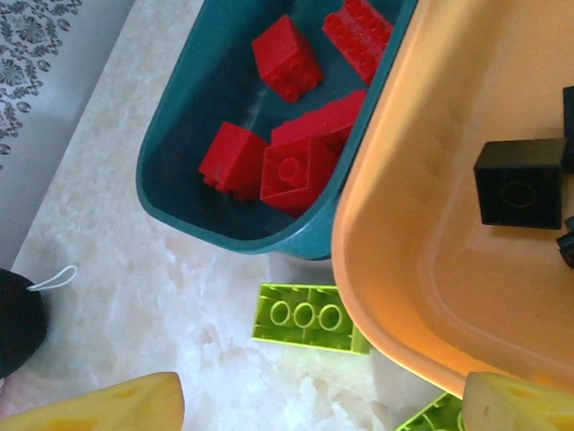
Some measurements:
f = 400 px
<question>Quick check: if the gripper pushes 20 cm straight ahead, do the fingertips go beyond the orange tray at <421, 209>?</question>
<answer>yes</answer>
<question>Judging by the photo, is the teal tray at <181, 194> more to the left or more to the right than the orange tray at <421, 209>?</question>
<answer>left</answer>
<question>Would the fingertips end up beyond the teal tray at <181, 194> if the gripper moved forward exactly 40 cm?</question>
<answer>yes</answer>
